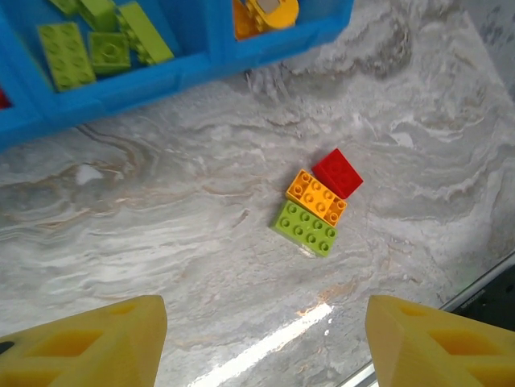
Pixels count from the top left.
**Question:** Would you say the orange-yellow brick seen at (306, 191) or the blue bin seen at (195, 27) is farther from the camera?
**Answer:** the orange-yellow brick

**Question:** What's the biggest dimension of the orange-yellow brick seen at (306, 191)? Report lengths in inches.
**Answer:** 2.4 inches

